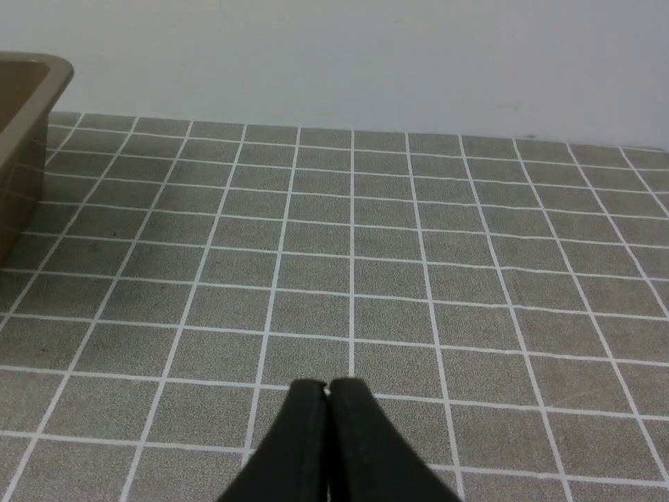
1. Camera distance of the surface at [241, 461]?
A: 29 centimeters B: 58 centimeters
A
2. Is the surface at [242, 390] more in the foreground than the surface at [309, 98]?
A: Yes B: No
A
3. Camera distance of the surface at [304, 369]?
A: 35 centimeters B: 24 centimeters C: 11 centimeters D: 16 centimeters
A
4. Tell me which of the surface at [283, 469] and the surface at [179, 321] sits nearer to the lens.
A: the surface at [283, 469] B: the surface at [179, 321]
A
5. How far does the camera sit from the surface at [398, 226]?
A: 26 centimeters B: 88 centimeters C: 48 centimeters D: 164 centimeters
C
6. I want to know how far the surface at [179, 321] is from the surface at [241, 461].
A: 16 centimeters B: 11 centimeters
B
